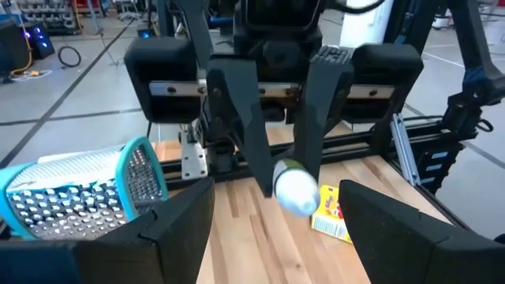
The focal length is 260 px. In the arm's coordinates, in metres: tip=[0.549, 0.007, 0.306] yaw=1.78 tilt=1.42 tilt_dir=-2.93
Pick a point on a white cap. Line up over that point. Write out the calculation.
White cap: at (297, 189)
Where the gripper would land: (278, 188)
Gap right in the image ≈ 0.006 m
Gap up in the image ≈ -0.009 m
Image right, in the arm's axes = (cos(yaw), sin(yaw)) = (cos(1.78), sin(1.78)) = (-0.208, 0.978)
Image up, in the arm's axes = (-sin(yaw), cos(yaw)) = (-0.978, -0.208)
Move = gap right × image right + gap up × image up = 0.006 × (-0.208, 0.978) + (-0.009) × (-0.978, -0.208) = (0.008, 0.008) m
New position = tip + move = (0.549, 0.007) + (0.008, 0.008) = (0.557, 0.015) m
Distance to move = √(0.008² + 0.008²) = 0.011 m
Lined up before the move (within 0.02 m)? 0.011 < 0.02, so yes
